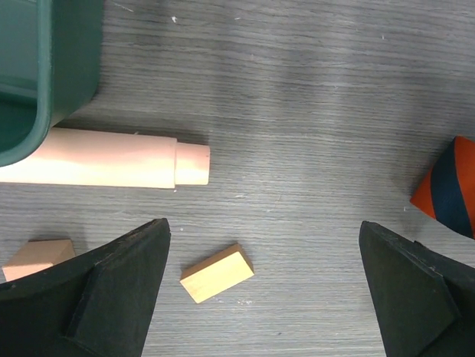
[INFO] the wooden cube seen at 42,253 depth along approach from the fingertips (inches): 1
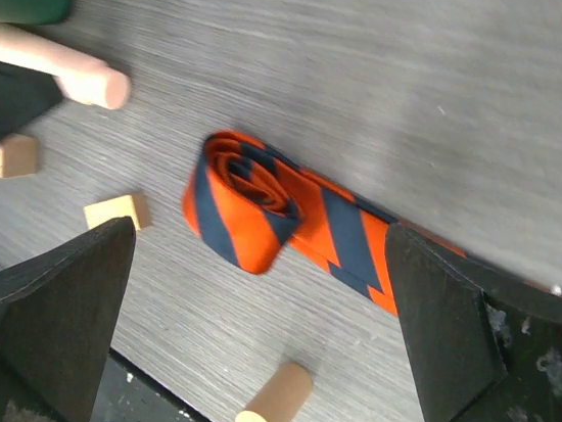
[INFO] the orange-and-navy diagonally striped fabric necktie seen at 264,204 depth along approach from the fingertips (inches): 2
